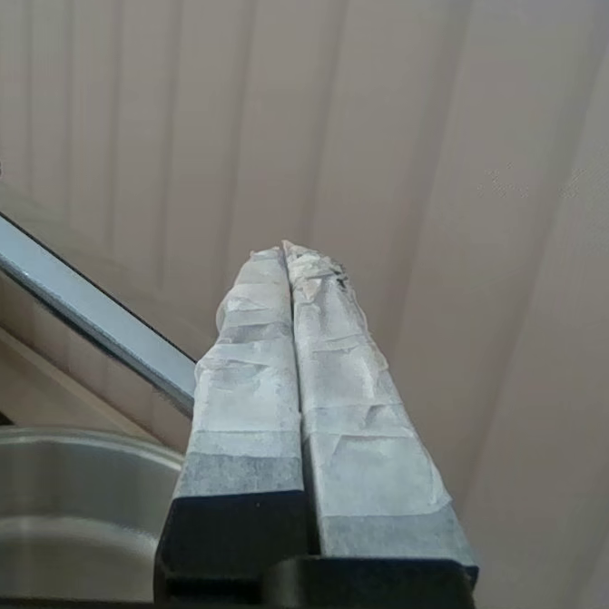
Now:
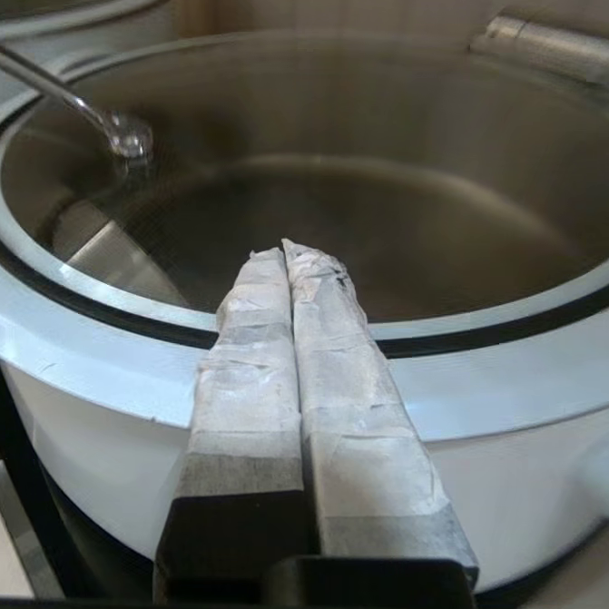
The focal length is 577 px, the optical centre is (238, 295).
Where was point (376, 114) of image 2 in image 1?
[98, 502]
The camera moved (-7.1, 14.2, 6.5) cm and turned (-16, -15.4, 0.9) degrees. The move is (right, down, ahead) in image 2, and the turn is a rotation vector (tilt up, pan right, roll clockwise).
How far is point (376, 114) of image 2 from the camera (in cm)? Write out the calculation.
Same point in image 1: (98, 502)
Lens distortion: small
Corrected for the turn = (98, 502) rotated by (16, 15.4, -0.9) degrees = (262, 330)
Disparity in y = 330 - 114 = 216 px
Pixels from centre = 330 - 295 = 35 px
Depth = (focal length * move down - pixels from centre * move ahead) / disparity = (577 * 14.2 - 35 * 6.5) / 216 = (8193.4 - 227.5) / 216 = 7965.9 / 216 = 36.9 cm
